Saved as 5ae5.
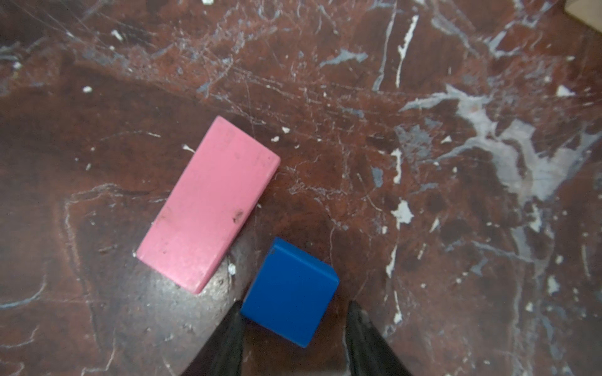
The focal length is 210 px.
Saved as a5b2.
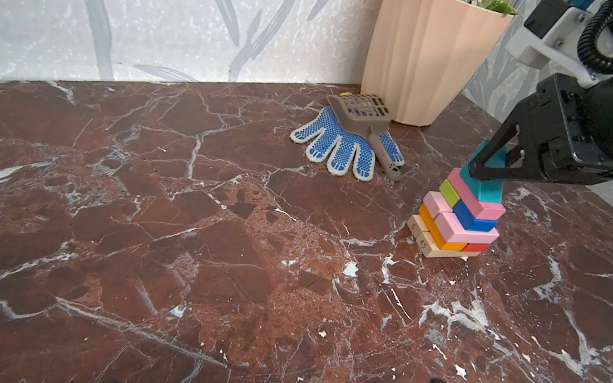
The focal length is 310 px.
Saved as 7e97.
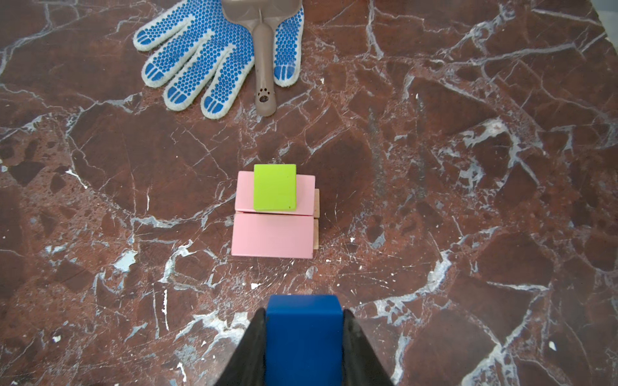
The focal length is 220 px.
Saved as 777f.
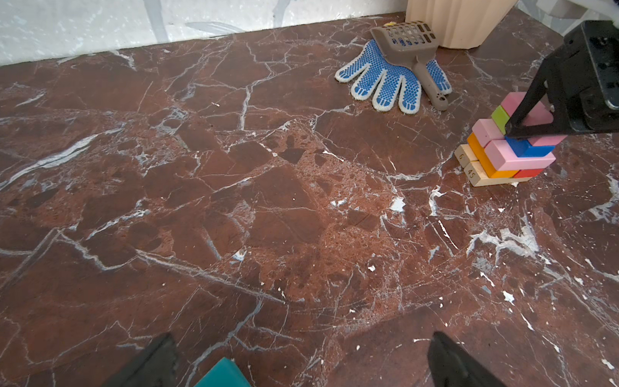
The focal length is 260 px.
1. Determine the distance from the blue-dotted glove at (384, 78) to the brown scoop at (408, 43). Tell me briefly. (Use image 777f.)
approx 7.5 centimeters
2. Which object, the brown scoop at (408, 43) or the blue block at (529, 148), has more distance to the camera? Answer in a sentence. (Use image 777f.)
I think the brown scoop.
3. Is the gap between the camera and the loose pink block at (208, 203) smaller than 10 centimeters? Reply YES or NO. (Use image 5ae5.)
YES
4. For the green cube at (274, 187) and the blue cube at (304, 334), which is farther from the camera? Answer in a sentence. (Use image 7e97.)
That's the green cube.
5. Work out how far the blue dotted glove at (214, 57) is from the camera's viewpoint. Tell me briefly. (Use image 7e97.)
Maybe 22.7 centimeters.
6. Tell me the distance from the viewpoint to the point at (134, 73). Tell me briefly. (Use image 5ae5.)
Around 9.4 centimeters.
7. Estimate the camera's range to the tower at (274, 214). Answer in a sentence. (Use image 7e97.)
That's 16.6 centimeters.
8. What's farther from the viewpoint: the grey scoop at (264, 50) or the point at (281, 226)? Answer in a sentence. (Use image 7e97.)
I'd go with the grey scoop at (264, 50).
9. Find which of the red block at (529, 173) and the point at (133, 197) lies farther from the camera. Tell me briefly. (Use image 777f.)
Looks like the red block at (529, 173).
